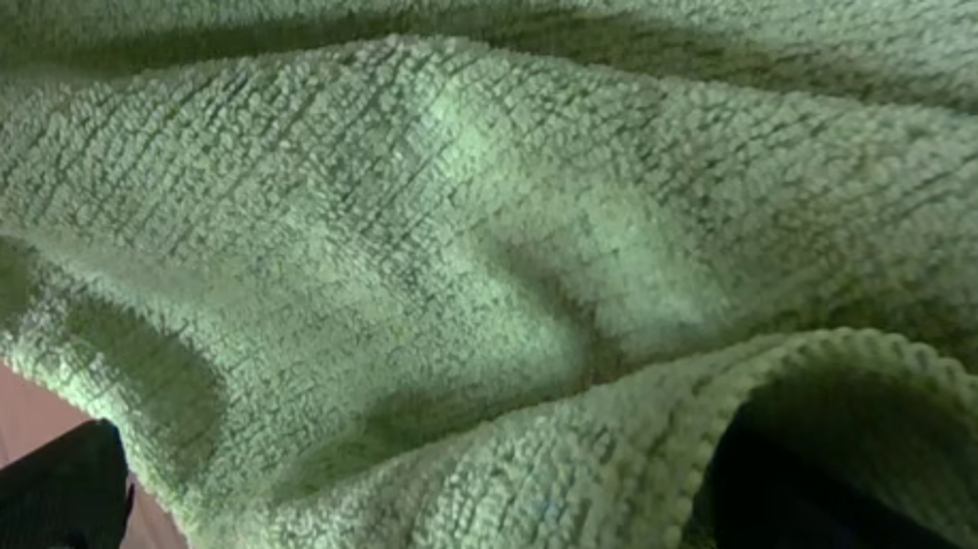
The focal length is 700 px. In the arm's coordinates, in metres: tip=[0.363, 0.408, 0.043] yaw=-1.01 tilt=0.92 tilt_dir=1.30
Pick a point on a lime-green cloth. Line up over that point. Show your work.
Lime-green cloth: at (445, 163)
Spot straight below the gripper: (410, 477)
Offset right in the picture ~ -0.002 m
Offset up in the picture ~ 0.047 m
Picture right, in the arm's axes = (cos(yaw), sin(yaw)) = (cos(-1.01), sin(-1.01)) = (0.532, -0.847)
Picture up, in the arm's axes = (-sin(yaw), cos(yaw)) = (0.847, 0.532)
Move = offset right * picture right + offset up * picture up = -0.002 * (0.532, -0.847) + 0.047 * (0.847, 0.532) = (0.039, 0.027) m
Target = tip + move = (0.363, 0.408) + (0.039, 0.027) = (0.402, 0.435) m
Length of the move = sqrt(0.039**2 + 0.027**2) = 0.047 m
Lined up already (within 0.02 m)? 0.047 >= 0.02, so no
